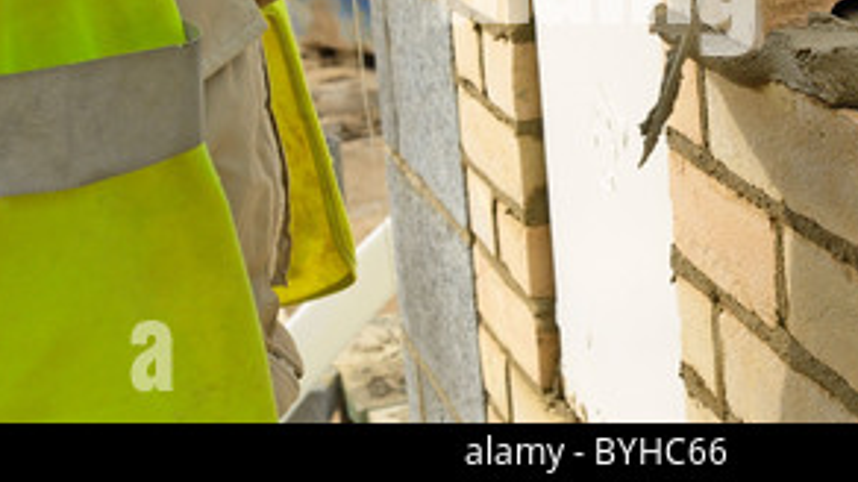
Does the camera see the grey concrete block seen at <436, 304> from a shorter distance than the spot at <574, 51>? no
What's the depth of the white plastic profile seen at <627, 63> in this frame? It's roughly 144.3 centimeters from the lens.
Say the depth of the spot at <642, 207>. Somewhere near 146.2 centimeters.
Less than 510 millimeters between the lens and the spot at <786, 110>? no
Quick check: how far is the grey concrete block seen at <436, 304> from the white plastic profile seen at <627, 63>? It's about 64.0 centimeters.
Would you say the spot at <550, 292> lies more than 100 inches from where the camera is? no
